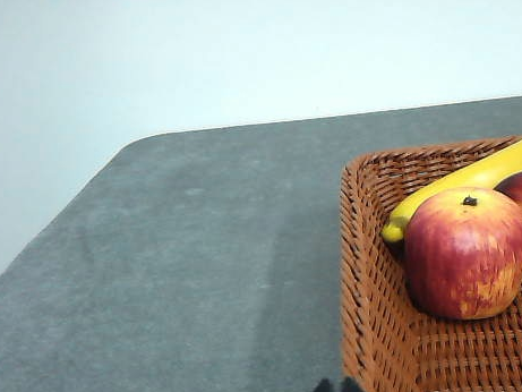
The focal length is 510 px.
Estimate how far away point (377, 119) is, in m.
0.671
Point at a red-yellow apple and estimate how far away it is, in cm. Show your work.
Pixel: (467, 235)
Endpoints: (467, 187), (467, 318)
Size in the image = 318 - 187 = 131 px
True size: about 7.4 cm
Distance from the camera = focal length * true size / size in the image = 510 * 7.4 / 131 = 28.8 cm
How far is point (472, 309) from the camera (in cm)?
28.3
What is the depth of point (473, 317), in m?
0.290
